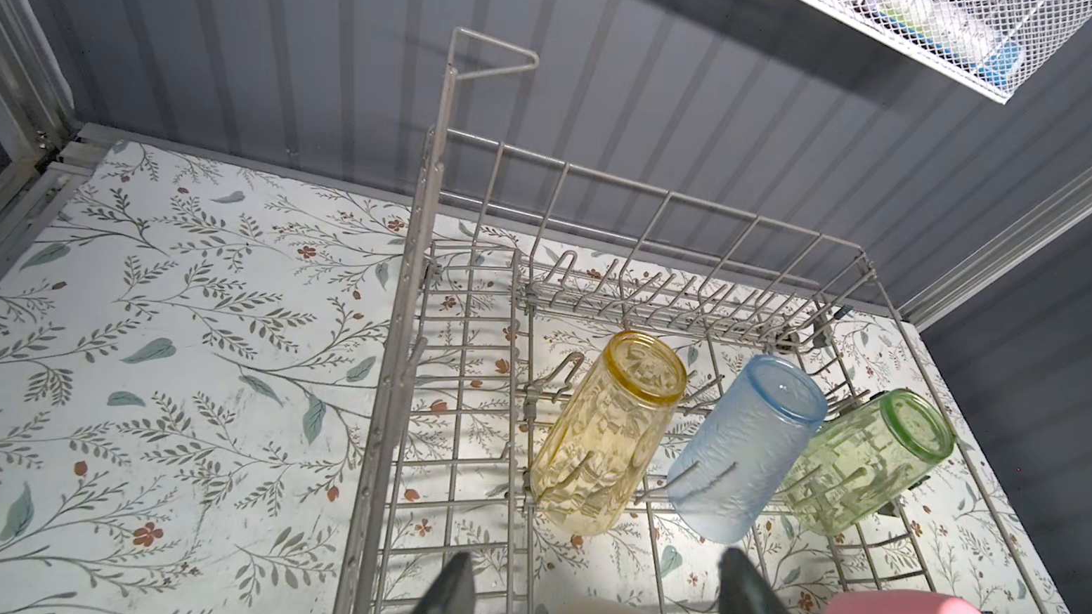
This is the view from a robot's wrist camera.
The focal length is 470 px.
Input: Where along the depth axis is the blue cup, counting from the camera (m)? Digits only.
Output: 0.37
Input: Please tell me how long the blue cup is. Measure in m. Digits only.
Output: 0.15
